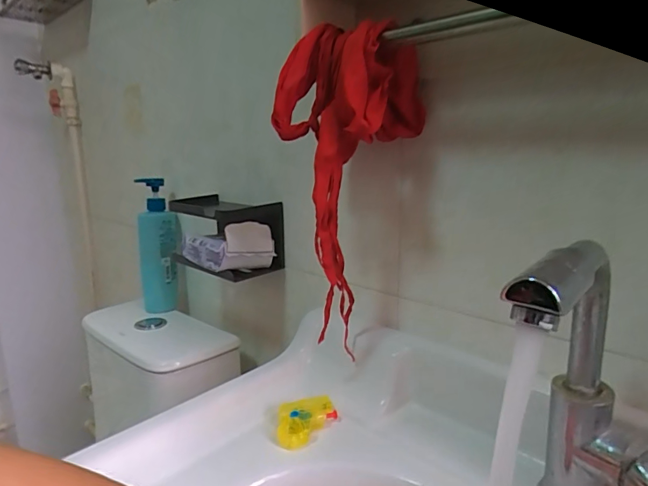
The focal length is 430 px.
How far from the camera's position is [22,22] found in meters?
1.301

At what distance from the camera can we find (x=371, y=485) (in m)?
0.422

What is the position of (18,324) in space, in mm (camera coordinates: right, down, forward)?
(-1057, 282, 1489)

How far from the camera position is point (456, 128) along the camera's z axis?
47.1 cm

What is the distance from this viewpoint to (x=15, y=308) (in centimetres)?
149.3

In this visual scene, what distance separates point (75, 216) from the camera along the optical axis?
1.356m

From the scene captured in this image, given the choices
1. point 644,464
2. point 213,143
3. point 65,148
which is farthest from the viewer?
point 65,148

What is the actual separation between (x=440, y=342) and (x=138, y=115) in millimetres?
890

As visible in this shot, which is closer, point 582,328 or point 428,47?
point 582,328

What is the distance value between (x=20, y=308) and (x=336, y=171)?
150.9 cm

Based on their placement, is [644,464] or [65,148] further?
[65,148]

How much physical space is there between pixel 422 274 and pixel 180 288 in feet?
2.013

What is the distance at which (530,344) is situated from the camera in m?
0.218

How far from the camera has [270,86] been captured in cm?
73.6

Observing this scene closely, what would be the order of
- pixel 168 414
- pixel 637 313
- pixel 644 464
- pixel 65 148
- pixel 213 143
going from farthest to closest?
pixel 65 148
pixel 213 143
pixel 168 414
pixel 637 313
pixel 644 464

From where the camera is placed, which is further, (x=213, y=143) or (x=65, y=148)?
(x=65, y=148)

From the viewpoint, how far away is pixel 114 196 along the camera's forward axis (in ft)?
3.996

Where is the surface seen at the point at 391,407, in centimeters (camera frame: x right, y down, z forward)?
(7.9, 19.3, 50.2)

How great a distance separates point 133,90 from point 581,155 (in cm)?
97.9

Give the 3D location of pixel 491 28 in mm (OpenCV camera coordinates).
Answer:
(141, -180, 361)

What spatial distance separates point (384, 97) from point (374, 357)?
0.307m

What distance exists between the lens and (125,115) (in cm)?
107.0

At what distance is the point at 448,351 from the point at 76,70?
1.227 meters
